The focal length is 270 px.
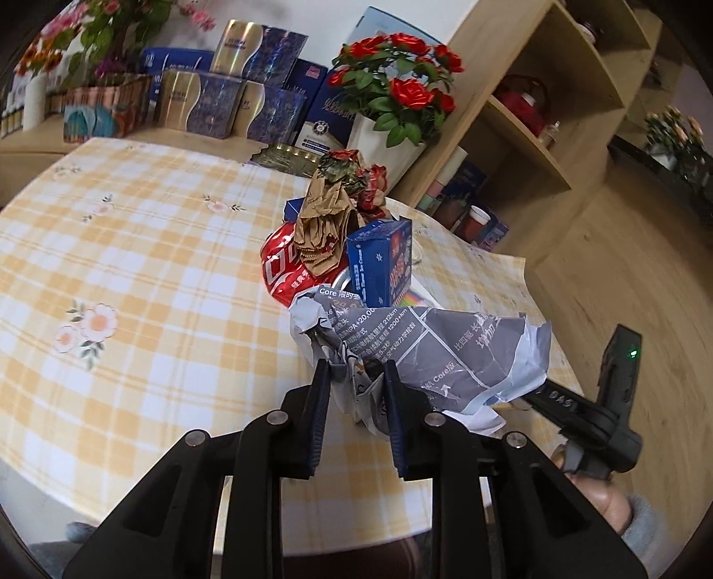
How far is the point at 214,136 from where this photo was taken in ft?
1.79

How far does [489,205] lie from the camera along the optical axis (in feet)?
2.88

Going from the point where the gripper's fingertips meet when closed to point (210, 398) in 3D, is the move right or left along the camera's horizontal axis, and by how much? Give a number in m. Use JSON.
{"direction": "left", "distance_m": 0.108}

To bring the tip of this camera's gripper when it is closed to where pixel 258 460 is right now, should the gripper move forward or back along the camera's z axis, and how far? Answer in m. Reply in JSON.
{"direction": "back", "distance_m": 0.074}

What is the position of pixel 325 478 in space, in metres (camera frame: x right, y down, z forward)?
(-0.022, 0.138, 0.173)

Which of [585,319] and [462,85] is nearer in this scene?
[462,85]

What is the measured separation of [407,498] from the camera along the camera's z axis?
18.5 cm

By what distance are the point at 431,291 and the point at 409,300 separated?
13.1 centimetres

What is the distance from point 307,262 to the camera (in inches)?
10.61

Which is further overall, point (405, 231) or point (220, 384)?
point (405, 231)

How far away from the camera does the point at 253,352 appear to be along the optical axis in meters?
0.22

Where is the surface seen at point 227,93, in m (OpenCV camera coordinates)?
(-0.305, -0.487, 0.473)

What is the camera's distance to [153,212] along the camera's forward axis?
10.37 inches

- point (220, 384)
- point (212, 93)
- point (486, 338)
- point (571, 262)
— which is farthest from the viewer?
point (571, 262)

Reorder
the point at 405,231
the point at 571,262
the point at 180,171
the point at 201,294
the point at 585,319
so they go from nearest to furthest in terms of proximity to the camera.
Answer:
the point at 201,294 → the point at 405,231 → the point at 180,171 → the point at 585,319 → the point at 571,262

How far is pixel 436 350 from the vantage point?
12.6 cm

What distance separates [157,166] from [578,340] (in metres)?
1.06

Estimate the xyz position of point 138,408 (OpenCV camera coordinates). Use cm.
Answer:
(-15.5, 8.1, 13.9)

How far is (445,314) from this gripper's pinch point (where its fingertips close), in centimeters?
5.1

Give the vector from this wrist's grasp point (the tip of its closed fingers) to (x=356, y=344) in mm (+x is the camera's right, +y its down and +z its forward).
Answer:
(1, -10, 5)

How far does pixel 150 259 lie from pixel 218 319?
0.10m

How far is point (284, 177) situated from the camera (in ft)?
1.54

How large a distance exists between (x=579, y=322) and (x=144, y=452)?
93.5 centimetres

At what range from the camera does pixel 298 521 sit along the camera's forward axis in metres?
0.14

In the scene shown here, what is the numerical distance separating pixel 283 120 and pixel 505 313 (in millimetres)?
714

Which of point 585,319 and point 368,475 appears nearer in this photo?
point 368,475

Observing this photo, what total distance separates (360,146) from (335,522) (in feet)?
2.02
